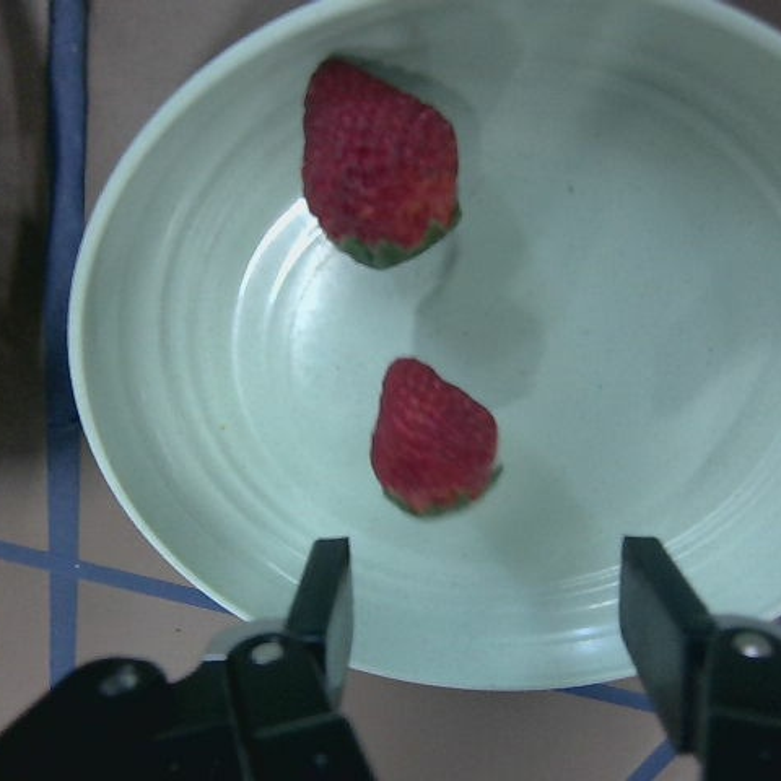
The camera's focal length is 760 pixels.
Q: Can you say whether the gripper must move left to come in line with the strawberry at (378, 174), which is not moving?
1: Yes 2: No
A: 1
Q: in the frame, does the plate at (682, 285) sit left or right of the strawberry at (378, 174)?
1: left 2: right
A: 2
